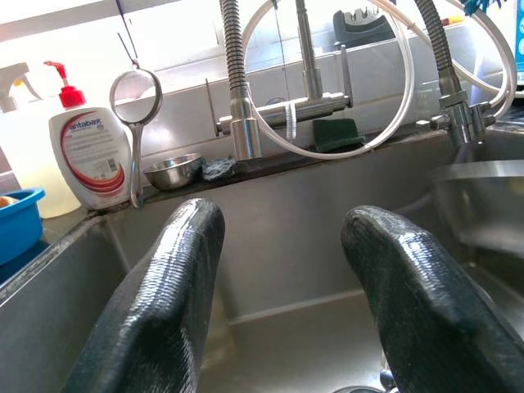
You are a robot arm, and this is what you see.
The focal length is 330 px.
the small bowl @ (177, 172) aperture needed: 7.6 cm
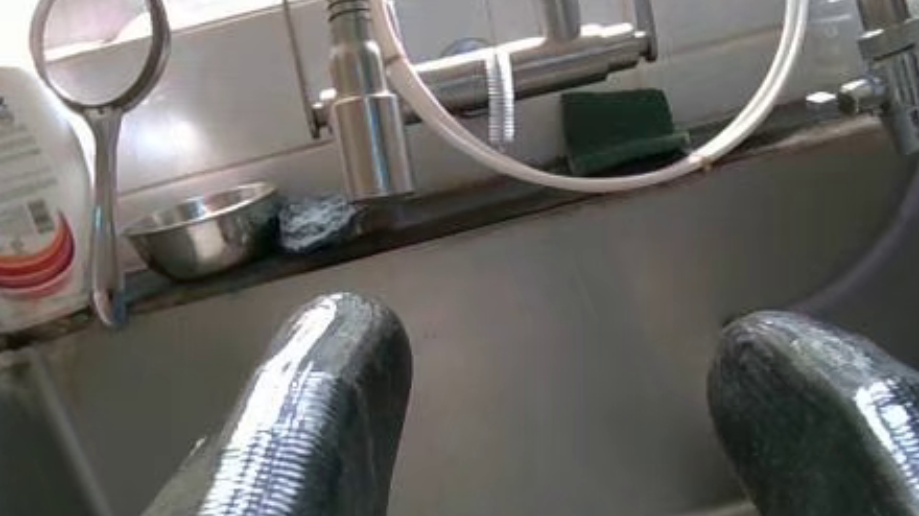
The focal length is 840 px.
the steel bowl @ (209, 235) aperture needed: 7.5 cm
